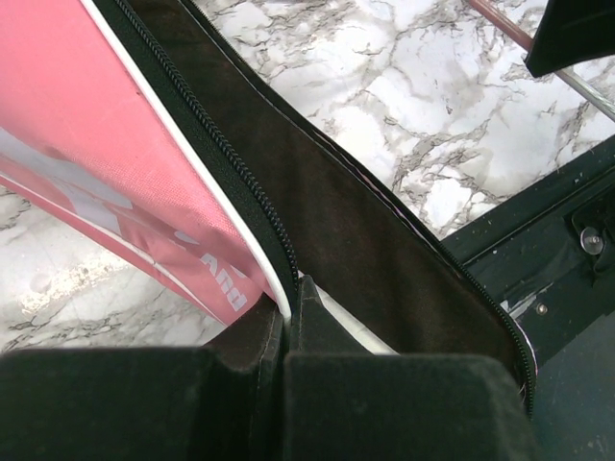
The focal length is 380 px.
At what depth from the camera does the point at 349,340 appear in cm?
8.3

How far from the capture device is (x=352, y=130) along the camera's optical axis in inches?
13.62

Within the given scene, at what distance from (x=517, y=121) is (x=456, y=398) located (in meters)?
0.444

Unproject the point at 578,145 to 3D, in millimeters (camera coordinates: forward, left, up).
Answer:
(417, -300, 100)

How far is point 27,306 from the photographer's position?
0.867 ft

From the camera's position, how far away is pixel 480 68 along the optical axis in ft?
1.291

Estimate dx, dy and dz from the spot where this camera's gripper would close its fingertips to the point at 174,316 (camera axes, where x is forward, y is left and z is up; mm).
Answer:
(140, 98, -44)

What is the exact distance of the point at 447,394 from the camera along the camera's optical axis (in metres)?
0.031

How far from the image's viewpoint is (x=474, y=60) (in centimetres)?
39.3

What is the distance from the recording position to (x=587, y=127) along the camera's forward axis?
0.423m

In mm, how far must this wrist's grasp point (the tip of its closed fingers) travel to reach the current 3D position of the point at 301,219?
123

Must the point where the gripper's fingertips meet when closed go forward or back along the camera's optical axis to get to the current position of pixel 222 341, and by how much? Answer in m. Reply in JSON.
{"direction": "back", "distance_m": 0.067}

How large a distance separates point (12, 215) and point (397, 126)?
32.4 centimetres

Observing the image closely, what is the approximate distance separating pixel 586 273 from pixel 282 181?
0.343m

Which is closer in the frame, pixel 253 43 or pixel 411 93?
pixel 253 43

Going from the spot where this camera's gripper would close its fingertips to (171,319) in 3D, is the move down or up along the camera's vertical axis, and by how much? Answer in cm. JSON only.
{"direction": "down", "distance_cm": 4.6}

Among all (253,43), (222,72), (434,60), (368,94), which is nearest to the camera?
(222,72)

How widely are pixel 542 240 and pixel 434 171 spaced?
14.1cm

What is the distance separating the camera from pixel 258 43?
332 millimetres

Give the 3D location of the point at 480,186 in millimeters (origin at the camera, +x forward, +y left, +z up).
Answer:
(376, -172, 49)

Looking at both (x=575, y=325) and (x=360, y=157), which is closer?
(x=360, y=157)

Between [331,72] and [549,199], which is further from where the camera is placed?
[549,199]

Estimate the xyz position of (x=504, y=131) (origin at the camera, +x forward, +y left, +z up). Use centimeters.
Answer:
(39.2, -20.3, 10.9)

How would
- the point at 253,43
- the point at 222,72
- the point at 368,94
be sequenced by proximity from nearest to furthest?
the point at 222,72 < the point at 253,43 < the point at 368,94

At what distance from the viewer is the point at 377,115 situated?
0.355m

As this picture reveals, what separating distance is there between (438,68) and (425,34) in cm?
3.8

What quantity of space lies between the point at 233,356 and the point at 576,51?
24.8 cm
